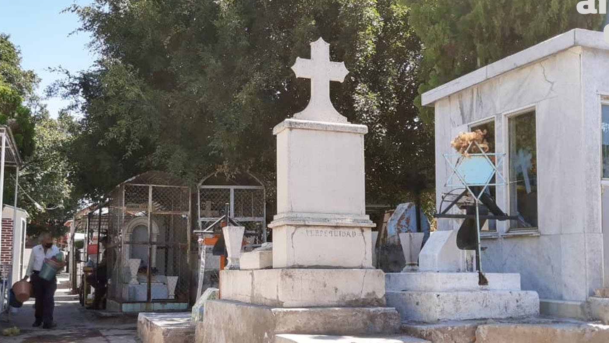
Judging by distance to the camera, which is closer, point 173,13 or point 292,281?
point 292,281

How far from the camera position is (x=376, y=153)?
1508cm

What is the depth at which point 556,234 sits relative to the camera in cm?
690

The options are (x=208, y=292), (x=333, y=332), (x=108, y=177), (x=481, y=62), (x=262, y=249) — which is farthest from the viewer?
(x=108, y=177)

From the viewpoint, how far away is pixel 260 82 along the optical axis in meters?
13.4

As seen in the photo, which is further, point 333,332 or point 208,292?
point 208,292

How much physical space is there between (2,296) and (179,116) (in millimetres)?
5109

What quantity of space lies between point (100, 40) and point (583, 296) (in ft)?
42.8

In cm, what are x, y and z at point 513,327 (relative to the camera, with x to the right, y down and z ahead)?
(174, 131, 549)

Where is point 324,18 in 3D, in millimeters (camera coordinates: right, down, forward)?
(435, -3351, 14330)

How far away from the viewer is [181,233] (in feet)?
51.6

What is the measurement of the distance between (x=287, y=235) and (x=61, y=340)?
272 inches

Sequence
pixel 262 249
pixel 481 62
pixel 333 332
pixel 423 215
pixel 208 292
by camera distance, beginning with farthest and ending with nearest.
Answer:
1. pixel 423 215
2. pixel 481 62
3. pixel 208 292
4. pixel 262 249
5. pixel 333 332

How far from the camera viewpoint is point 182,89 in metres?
14.9

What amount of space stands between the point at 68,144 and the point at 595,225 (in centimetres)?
1417

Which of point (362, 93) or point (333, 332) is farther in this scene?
point (362, 93)

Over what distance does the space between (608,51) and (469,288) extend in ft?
9.69

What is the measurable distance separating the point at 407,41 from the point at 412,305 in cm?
1011

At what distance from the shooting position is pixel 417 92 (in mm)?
13937

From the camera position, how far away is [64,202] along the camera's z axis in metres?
26.1

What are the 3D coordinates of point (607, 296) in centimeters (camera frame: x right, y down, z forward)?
(296, 122, 643)

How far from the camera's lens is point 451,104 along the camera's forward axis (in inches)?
343

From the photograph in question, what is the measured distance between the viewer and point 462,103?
8.46 m
